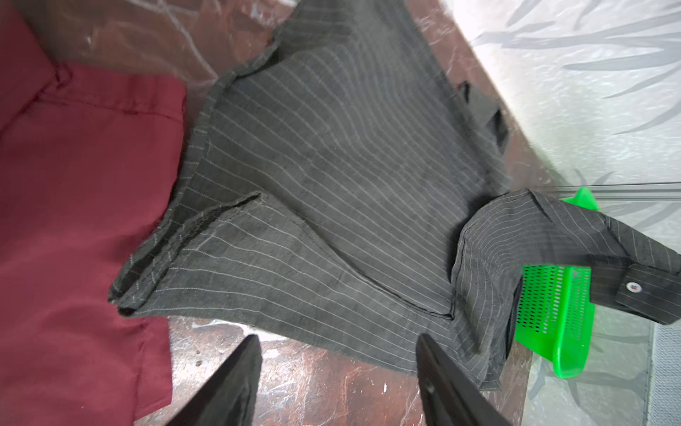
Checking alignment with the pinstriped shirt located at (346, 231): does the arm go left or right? Right!
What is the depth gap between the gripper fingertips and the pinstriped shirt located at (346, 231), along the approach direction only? About 0.170 m along the axis.
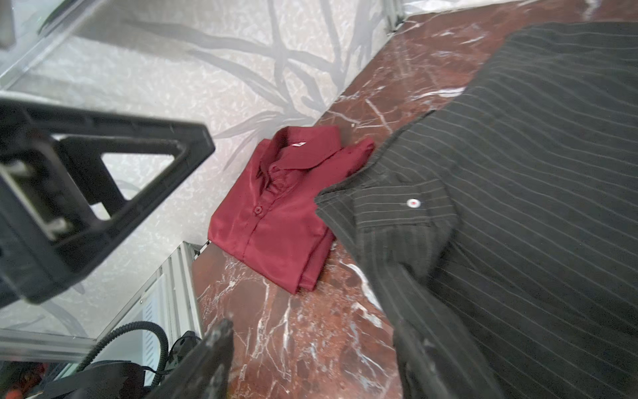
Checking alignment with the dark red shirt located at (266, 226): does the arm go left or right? Left!
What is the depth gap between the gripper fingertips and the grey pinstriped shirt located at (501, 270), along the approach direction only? About 0.091 m along the axis.
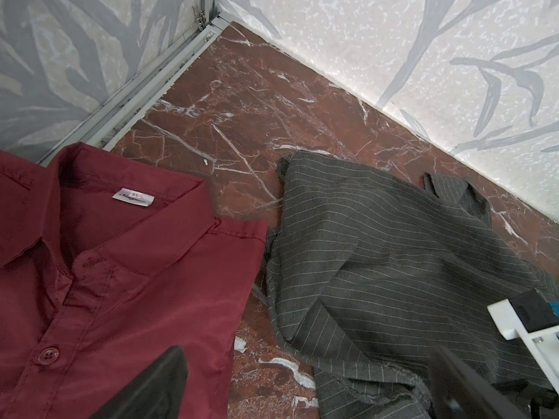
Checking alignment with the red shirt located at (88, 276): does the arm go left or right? Left!
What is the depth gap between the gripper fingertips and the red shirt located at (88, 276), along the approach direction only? About 0.117 m along the axis.
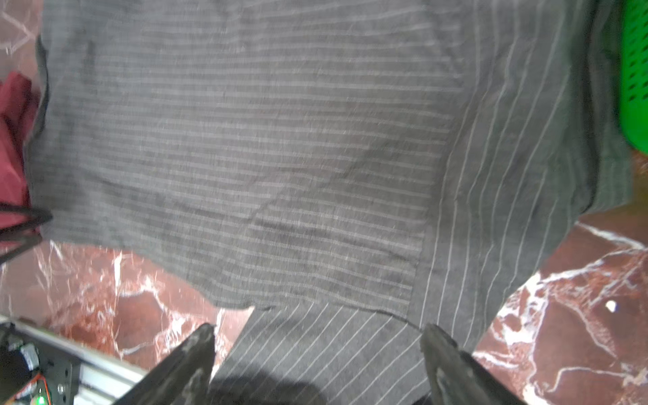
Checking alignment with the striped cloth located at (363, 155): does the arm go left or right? Right!
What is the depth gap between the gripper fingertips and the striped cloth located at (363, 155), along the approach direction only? About 0.154 m along the axis.
